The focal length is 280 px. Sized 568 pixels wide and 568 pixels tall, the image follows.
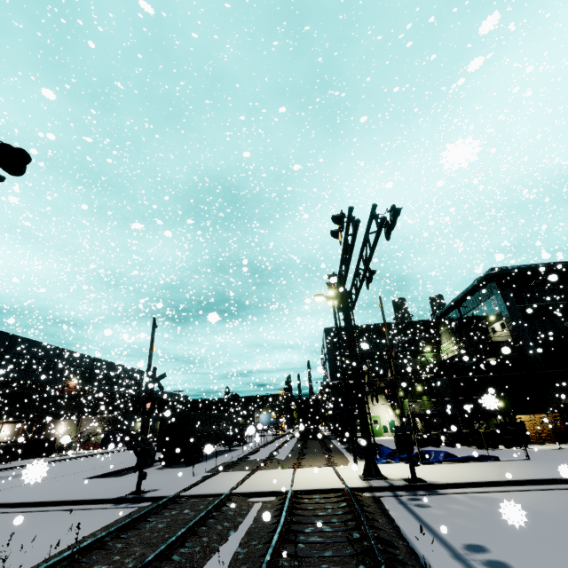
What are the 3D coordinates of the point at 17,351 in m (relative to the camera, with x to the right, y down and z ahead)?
(-36.42, 9.27, 38.78)

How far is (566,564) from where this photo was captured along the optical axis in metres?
5.26

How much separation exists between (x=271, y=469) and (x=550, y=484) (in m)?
12.2

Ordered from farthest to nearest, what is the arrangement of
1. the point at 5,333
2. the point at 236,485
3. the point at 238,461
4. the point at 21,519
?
the point at 5,333 > the point at 238,461 > the point at 236,485 > the point at 21,519

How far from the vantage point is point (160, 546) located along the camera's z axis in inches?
271

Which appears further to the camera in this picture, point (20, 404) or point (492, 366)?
point (20, 404)

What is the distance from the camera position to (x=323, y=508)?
8.98 m

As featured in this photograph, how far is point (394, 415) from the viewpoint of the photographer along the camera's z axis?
37.8m

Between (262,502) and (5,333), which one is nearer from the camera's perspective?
(262,502)

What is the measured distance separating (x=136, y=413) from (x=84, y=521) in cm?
381

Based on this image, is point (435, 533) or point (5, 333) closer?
point (435, 533)

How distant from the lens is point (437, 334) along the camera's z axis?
4147 centimetres

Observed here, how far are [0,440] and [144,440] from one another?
39.5 m

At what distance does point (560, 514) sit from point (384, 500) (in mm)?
4705

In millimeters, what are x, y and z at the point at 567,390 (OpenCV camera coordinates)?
(23198, 8749, 23234)

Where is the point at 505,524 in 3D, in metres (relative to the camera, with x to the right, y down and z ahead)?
(5.66, 6.14, 7.26)

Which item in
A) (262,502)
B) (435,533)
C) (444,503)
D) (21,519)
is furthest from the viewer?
(262,502)

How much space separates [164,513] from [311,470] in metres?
7.92

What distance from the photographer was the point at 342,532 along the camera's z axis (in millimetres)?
7078

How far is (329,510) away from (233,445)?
124 feet

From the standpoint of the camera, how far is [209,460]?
2627cm

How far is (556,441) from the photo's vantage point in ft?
66.1

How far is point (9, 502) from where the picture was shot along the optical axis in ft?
38.3
